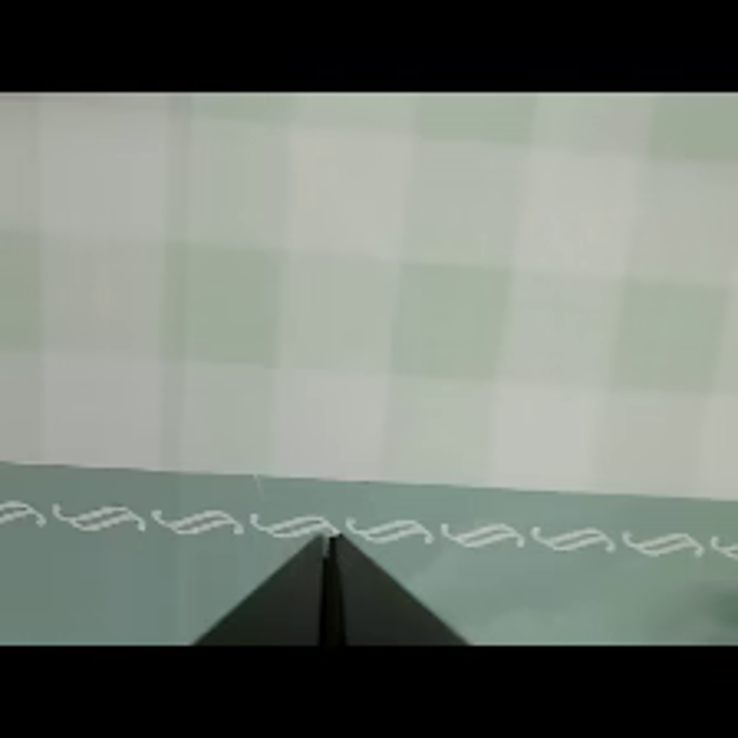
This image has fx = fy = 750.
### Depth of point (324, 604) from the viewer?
The depth is 6.6 inches.

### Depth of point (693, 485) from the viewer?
The depth is 11.9 inches.

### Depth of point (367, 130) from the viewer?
The depth is 10.2 inches.

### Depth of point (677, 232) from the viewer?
The depth is 10.9 inches.

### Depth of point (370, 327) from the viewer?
The depth is 10.9 inches.

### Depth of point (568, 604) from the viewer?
The depth is 12.1 inches.

